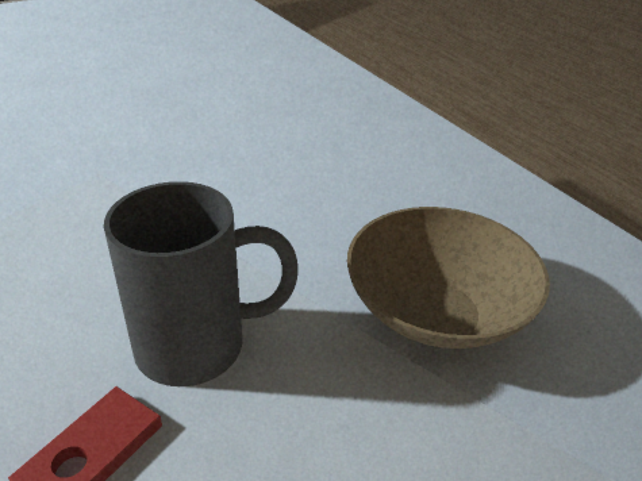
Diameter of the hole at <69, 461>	0.7 in
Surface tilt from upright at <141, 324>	0 deg
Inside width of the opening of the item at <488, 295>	4.9 in
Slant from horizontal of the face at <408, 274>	40 deg
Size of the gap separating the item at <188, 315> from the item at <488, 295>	1.3 in
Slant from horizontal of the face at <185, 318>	90 deg
